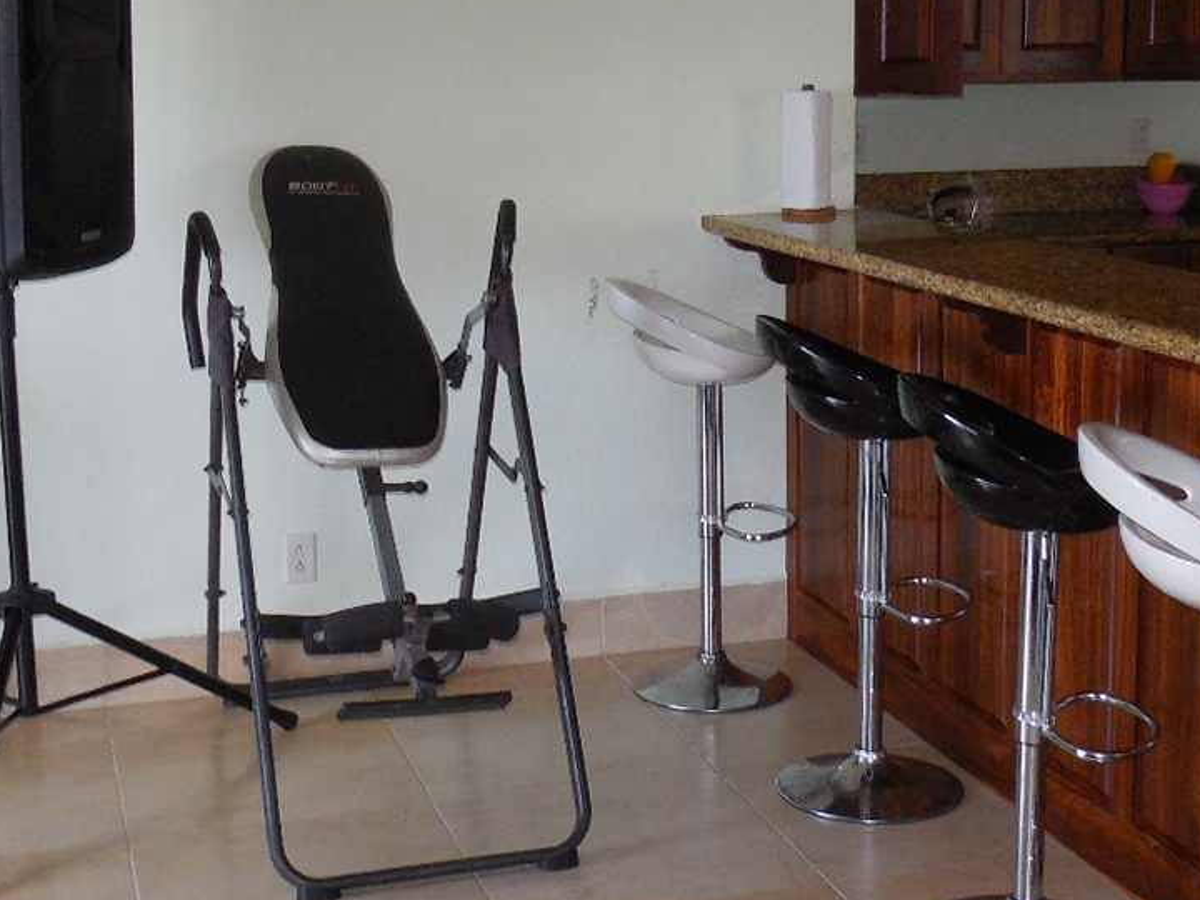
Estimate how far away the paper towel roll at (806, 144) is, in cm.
469.4
